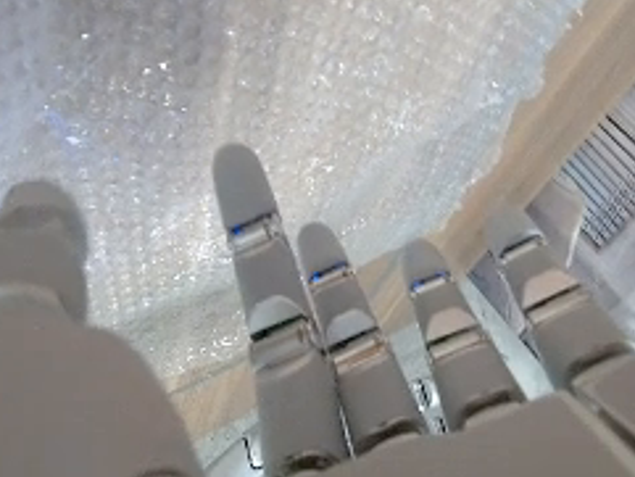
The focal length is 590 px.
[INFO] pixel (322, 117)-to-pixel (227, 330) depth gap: 16.4 centimeters
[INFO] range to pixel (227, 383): 61.5 centimeters
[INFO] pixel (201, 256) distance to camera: 37.7 centimeters
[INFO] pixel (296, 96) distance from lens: 30.9 centimeters
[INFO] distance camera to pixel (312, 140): 34.8 centimeters
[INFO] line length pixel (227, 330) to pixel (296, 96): 24.7 centimeters
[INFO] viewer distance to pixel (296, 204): 39.2 centimeters
